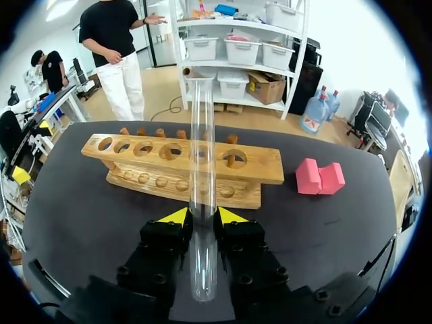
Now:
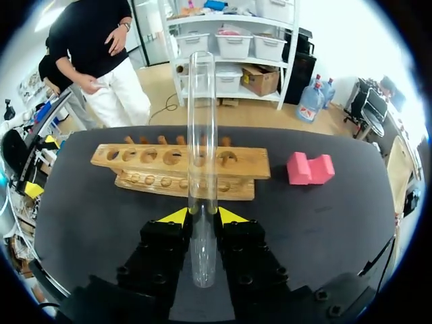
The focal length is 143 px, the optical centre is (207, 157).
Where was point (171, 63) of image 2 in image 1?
[178, 65]
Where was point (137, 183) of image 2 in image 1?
[130, 181]
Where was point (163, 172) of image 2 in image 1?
[158, 168]
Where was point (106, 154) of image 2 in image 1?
[98, 144]
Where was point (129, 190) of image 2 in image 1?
[121, 187]
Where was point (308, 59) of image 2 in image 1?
[314, 70]
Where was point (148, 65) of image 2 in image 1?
[155, 66]
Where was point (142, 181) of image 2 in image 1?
[135, 179]
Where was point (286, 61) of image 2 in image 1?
[293, 71]
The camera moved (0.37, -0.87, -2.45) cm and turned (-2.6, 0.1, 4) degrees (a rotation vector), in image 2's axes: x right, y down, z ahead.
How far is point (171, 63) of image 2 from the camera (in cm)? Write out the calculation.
In image 1: (178, 65)
Lens distortion: too large to triangulate
Depth by eye ≈ 111.2 cm
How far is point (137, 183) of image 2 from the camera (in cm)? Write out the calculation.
In image 1: (130, 181)
Lens distortion: too large to triangulate
Depth by eye ≈ 21.5 cm
